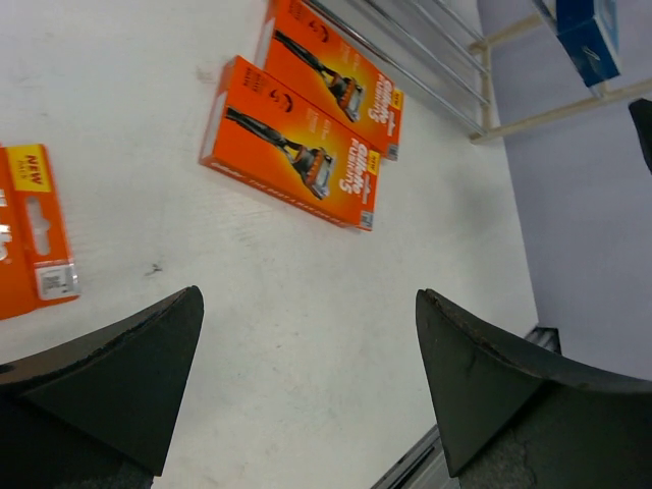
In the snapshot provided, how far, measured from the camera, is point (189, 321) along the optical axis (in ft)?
0.441

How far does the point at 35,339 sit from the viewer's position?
0.246 meters

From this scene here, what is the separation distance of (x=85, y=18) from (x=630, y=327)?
928 mm

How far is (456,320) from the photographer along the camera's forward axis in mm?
108

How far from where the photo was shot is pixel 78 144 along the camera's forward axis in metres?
0.273

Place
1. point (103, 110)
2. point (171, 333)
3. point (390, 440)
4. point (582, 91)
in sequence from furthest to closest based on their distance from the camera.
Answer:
point (582, 91), point (390, 440), point (103, 110), point (171, 333)

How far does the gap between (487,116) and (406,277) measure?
34.7 centimetres

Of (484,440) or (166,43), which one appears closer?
(484,440)

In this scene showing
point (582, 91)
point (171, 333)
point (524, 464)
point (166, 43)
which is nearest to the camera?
point (524, 464)

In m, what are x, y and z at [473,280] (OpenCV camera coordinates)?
(0.236, 0.050, 0.633)

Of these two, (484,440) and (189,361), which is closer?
(484,440)

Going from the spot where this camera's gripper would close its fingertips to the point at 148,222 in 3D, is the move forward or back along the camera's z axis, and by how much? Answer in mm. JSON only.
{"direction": "forward", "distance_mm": 151}

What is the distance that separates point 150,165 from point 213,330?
0.139 metres

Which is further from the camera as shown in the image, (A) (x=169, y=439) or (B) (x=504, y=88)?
(B) (x=504, y=88)

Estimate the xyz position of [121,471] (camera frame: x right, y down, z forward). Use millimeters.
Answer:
(-46, 51, 91)

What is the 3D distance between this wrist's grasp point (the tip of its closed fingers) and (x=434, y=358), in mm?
50

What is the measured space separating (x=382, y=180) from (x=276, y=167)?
0.600 ft

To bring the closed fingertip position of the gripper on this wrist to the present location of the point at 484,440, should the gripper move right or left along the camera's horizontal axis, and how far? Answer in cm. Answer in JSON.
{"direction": "right", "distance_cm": 4.0}

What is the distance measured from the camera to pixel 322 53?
1.347ft

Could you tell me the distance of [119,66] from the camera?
0.296 metres

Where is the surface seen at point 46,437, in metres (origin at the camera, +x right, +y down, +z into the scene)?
(-0.046, 0.031, 0.066)

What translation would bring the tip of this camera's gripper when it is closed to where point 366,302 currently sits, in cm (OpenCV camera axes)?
(5.3, 4.3, 30.7)

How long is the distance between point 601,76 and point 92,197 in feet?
1.710

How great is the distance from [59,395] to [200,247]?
0.868ft

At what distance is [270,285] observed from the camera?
0.370 m

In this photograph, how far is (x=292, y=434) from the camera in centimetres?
37.1

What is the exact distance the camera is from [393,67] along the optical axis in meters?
0.535
